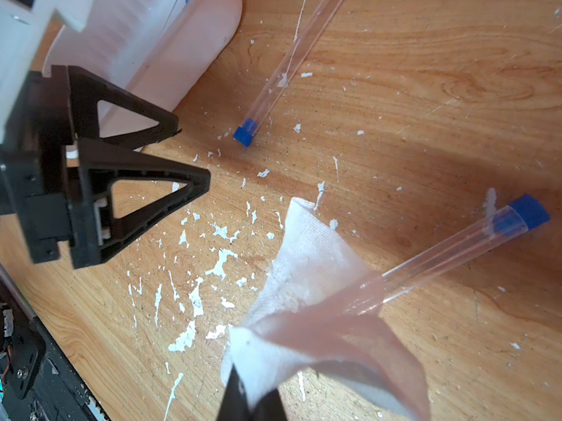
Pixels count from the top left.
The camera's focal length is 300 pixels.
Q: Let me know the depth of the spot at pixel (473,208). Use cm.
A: 19 cm
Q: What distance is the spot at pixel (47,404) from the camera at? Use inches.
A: 13 in
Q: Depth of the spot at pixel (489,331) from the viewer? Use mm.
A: 182 mm
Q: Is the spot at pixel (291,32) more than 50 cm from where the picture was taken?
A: nope
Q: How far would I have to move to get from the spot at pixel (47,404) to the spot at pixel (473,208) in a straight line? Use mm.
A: 476 mm
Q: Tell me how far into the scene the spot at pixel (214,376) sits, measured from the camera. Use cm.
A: 25 cm
